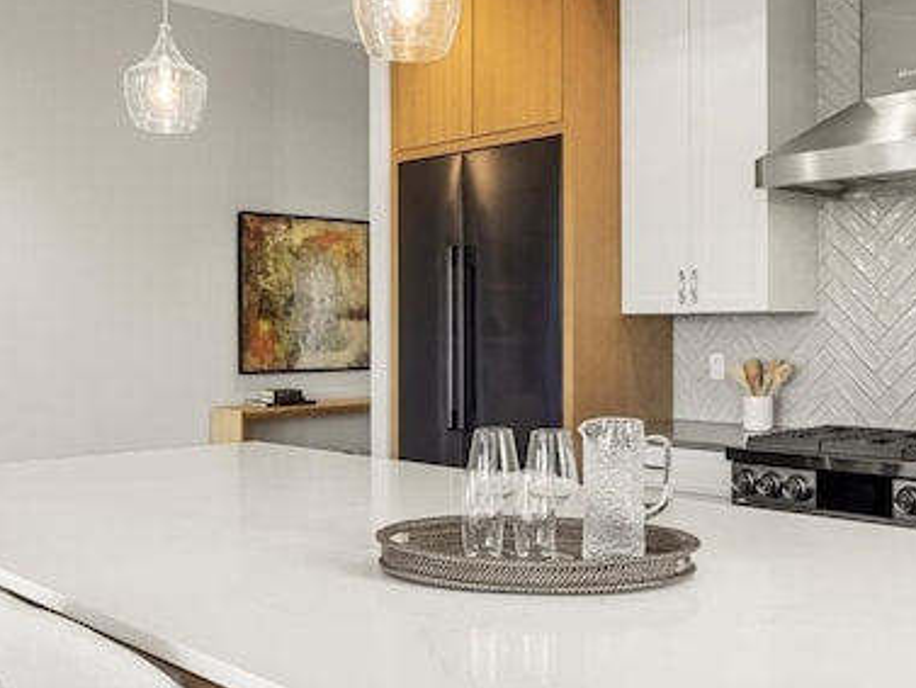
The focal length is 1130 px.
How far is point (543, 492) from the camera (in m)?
1.59
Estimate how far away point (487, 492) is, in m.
1.60
